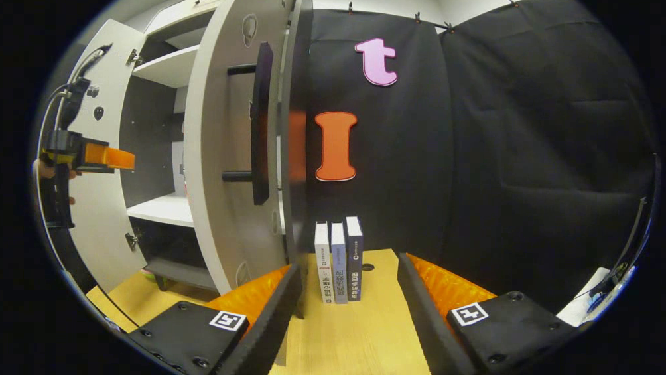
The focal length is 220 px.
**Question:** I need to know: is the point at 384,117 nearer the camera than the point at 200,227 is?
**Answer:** nope

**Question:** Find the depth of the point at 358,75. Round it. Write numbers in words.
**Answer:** seventy-eight centimetres

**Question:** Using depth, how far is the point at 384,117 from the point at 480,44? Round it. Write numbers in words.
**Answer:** sixty-nine centimetres

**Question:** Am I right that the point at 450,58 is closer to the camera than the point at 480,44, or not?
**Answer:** nope

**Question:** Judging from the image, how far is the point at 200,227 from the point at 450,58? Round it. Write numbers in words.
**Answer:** one hundred twenty-four centimetres

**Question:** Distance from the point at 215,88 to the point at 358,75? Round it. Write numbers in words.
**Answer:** eighty-four centimetres

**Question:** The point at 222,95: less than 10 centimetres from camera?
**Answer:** nope

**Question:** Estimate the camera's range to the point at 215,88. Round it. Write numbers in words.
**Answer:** twelve centimetres

